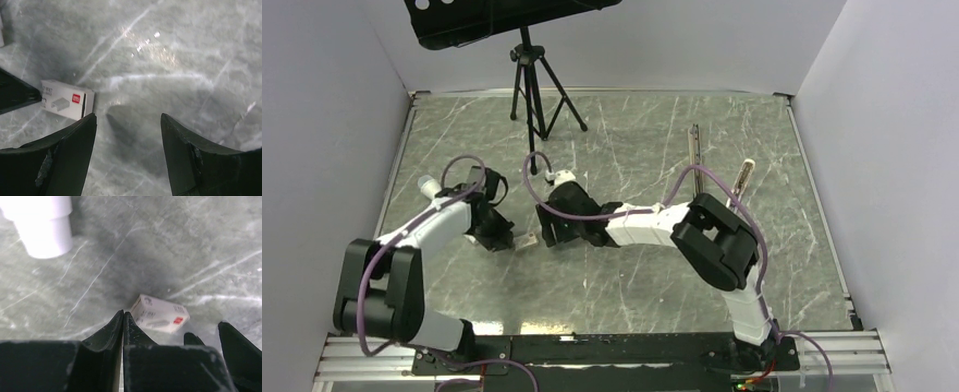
Distance (point (254, 308), the small white box located at (159, 315)): 0.141 m
distance camera to the small white box located at (159, 315): 0.152 m
depth at point (218, 342): 0.244 m
point (34, 227) observed depth: 0.075 m
estimated depth of point (256, 310): 0.207 m
camera-to-point (74, 279) distance: 0.130 m
3D distance between point (34, 227) and point (93, 259): 0.050 m
point (126, 265) depth (from camera): 0.131 m
